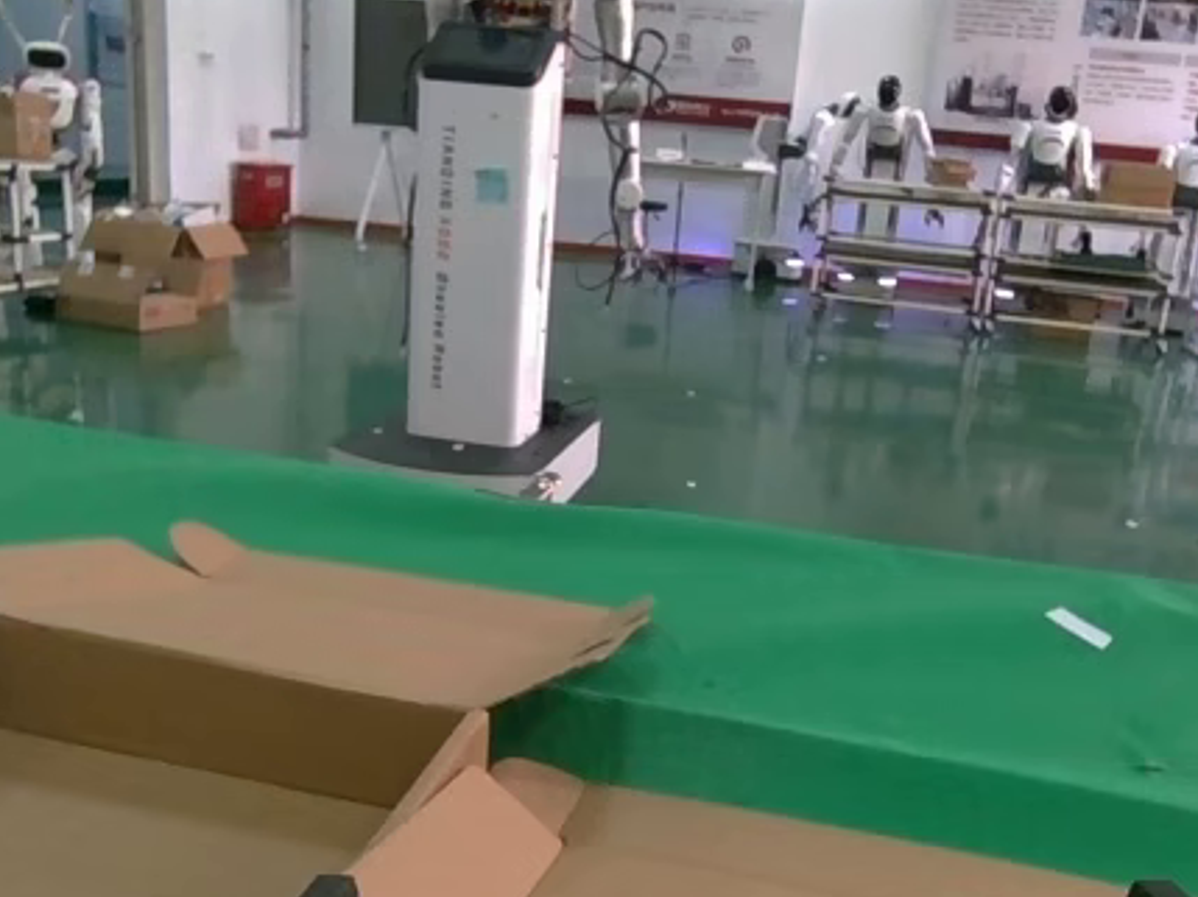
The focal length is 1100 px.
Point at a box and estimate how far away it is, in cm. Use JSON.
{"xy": [1135, 185], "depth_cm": 579.2}
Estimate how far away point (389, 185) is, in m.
6.850
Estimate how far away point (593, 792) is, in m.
0.487
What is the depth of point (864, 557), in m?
0.756
